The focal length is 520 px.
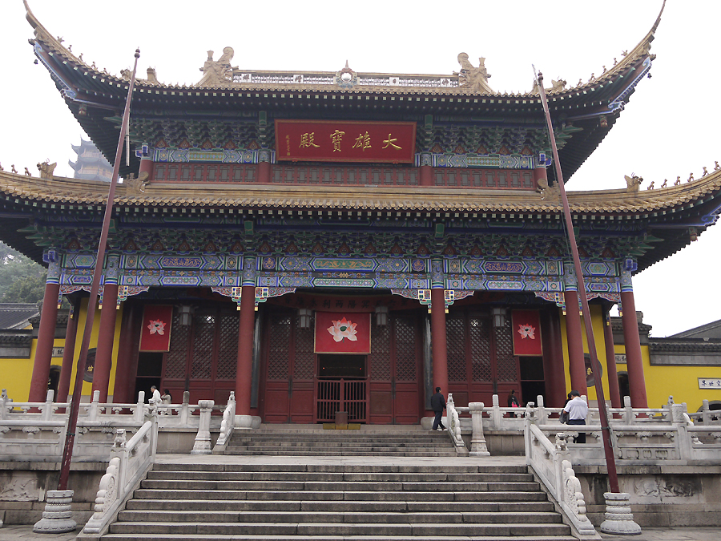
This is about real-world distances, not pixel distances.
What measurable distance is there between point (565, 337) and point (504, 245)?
3614 mm

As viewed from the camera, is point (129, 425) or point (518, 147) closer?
point (129, 425)

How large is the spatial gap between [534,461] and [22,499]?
8.79 meters

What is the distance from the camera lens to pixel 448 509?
315 inches

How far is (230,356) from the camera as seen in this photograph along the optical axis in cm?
1542

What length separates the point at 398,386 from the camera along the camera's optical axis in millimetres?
15375

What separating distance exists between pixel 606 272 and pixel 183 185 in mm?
12526

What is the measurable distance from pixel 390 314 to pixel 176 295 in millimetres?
6431

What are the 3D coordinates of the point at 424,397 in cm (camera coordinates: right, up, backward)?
(186, -369, -1515)

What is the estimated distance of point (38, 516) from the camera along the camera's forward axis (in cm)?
873

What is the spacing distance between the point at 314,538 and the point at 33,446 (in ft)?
18.0

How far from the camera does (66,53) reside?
1459 centimetres

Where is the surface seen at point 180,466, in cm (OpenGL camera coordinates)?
(-311, -339, -898)

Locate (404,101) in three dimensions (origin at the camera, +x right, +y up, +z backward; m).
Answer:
(1.30, 4.93, -15.14)

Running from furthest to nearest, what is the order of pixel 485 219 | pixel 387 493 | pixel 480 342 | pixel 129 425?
pixel 480 342 > pixel 485 219 > pixel 129 425 > pixel 387 493

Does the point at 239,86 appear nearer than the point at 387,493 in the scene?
No

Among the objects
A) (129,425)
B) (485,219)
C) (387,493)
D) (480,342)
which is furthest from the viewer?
(480,342)

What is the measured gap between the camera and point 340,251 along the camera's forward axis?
568 inches

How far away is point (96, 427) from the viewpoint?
9453 millimetres

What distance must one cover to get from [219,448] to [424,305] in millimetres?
6869

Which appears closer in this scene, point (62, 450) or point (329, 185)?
point (62, 450)

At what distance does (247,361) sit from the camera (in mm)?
13555

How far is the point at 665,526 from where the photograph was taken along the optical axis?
881 cm
